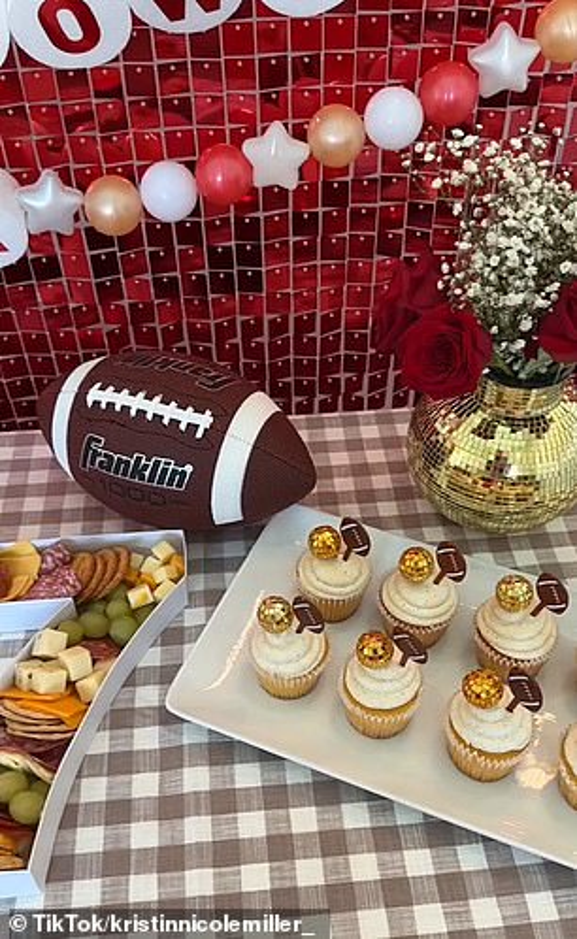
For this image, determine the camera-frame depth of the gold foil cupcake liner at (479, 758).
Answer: It's about 1.21m away.
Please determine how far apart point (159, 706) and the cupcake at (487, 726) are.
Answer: My estimate is 0.29m.
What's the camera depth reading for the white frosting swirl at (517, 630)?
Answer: Estimated at 1.28m.
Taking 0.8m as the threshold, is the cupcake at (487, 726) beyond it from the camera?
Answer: yes
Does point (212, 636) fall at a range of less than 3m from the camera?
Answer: yes
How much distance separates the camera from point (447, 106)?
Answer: Approximately 1.34m.
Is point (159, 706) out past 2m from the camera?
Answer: no
